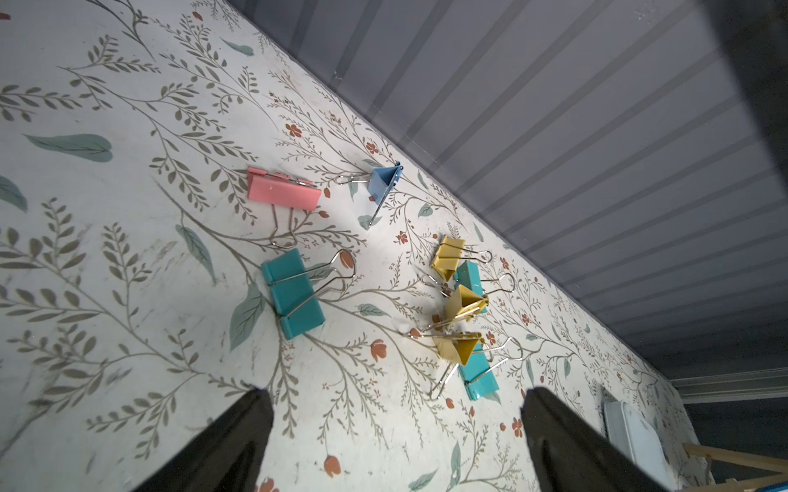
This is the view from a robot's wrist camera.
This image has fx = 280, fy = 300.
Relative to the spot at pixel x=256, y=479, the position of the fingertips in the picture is higher.
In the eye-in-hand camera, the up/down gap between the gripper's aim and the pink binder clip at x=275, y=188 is 31 millimetres up.
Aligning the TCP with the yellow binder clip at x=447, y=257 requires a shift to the right.
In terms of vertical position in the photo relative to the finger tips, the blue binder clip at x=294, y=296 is further up.
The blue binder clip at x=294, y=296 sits 109 millimetres from the gripper's fingertips.
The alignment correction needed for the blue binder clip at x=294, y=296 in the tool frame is 65 millimetres left and 21 millimetres down.
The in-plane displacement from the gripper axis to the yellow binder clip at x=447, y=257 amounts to 58 millimetres right and 57 millimetres down.
